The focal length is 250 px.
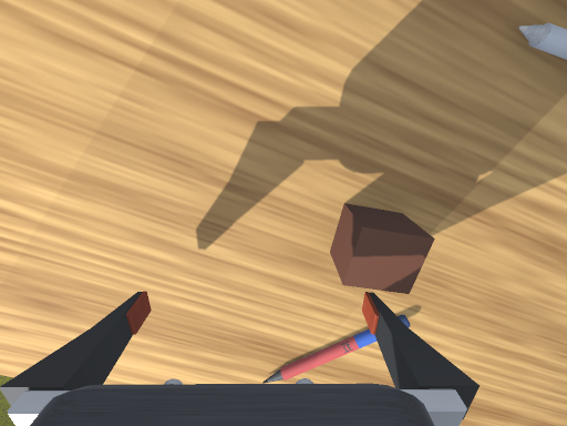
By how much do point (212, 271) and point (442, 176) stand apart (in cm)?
12.7

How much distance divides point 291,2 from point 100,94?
0.084 meters

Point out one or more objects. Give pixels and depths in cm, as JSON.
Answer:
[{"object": "pen", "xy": [327, 354], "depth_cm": 15.4}, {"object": "block", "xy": [379, 249], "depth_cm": 10.2}]

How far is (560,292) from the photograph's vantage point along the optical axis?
0.150 metres

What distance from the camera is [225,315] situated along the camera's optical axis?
14.8cm

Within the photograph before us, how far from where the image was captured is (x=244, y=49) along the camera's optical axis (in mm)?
97

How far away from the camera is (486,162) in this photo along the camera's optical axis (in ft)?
0.387

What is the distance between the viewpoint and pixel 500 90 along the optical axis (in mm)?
106

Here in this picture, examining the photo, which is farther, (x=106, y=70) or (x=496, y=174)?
(x=496, y=174)

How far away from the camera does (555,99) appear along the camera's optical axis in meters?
0.108

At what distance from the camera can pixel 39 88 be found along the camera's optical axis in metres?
0.100

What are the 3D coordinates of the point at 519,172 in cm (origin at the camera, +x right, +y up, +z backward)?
(11.5, 2.0, -12.0)

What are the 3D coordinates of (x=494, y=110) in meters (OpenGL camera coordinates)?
(0.093, 0.045, -0.109)

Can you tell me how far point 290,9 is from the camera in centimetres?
9.3

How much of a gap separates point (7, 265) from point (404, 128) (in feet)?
0.689

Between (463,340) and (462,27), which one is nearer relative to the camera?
(462,27)

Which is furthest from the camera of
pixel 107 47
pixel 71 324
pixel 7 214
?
pixel 71 324

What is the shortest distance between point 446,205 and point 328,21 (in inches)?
3.95
